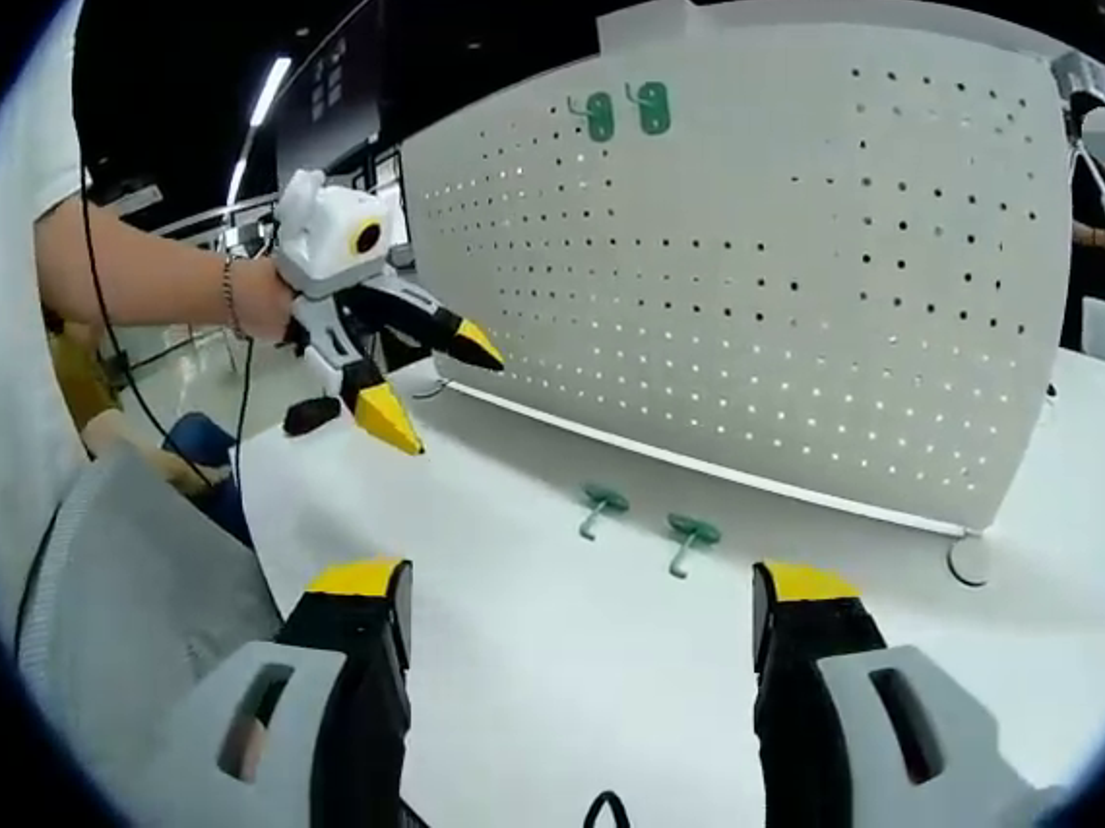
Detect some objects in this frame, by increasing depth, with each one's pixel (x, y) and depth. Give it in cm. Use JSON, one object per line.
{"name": "white pegboard", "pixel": [828, 258], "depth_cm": 23.2}
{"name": "green hook", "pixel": [652, 101], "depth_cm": 26.3}
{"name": "green hook", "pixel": [693, 530], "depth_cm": 28.4}
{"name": "green hook", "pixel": [598, 111], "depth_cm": 29.5}
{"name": "green hook", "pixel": [601, 499], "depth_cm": 33.8}
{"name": "black computer mouse", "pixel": [303, 417], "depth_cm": 49.8}

